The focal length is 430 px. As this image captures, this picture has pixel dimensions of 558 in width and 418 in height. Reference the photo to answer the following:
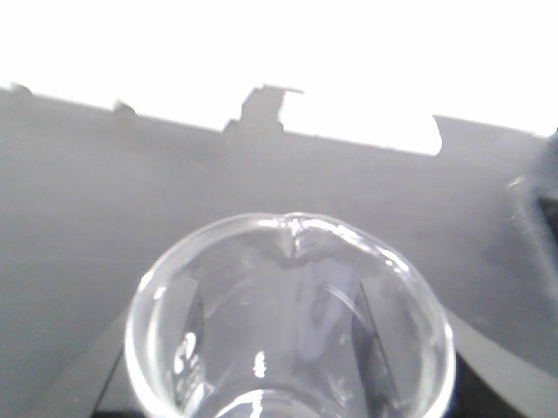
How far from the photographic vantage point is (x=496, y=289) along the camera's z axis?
38.5 centimetres

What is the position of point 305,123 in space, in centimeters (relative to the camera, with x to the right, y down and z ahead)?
(3.7, -10.1, 61.1)

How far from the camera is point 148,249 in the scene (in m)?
0.376

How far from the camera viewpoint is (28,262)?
348 mm

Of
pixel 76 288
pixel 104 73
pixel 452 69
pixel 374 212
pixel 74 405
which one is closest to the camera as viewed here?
pixel 74 405

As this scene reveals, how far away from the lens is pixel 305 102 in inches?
25.46

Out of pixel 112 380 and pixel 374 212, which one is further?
pixel 374 212

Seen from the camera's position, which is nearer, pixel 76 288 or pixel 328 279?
pixel 328 279

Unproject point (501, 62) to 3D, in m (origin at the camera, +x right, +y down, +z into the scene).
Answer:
(0.333, -0.198, 0.656)

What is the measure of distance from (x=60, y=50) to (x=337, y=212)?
1.478 feet

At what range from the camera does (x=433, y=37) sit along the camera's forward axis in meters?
0.656

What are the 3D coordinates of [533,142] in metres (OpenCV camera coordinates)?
(0.384, -0.079, 0.663)

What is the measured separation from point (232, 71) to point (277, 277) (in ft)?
1.763

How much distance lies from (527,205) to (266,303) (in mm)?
490

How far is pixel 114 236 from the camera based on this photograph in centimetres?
38.4

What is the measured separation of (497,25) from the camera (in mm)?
630

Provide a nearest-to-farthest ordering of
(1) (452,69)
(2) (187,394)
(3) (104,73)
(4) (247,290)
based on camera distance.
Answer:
(2) (187,394) < (4) (247,290) < (3) (104,73) < (1) (452,69)

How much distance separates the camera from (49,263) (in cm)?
34.9

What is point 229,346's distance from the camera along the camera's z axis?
12.1cm

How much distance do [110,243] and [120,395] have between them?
0.328 meters

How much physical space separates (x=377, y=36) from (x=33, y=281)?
0.569 m

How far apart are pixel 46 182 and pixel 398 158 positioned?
41.4 cm

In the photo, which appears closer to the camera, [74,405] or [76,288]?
[74,405]
